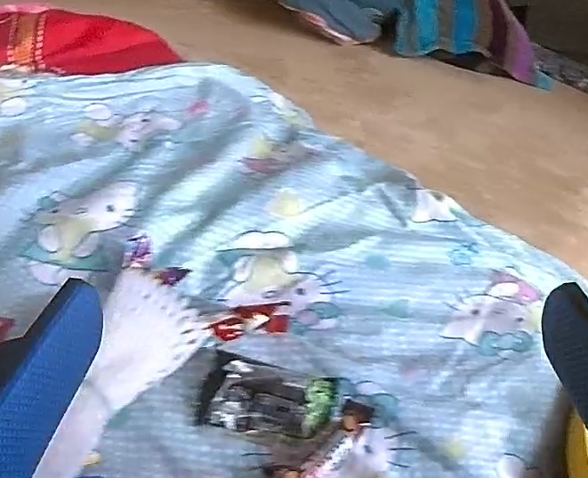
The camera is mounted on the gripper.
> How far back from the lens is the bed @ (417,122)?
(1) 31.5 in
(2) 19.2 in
1
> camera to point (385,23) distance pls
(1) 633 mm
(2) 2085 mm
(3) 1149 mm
3
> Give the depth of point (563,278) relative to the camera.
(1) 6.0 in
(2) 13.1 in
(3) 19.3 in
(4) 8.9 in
3
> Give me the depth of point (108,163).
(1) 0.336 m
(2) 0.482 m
2
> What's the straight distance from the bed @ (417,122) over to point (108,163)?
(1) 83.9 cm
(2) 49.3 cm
2
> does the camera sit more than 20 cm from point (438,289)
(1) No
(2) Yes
2
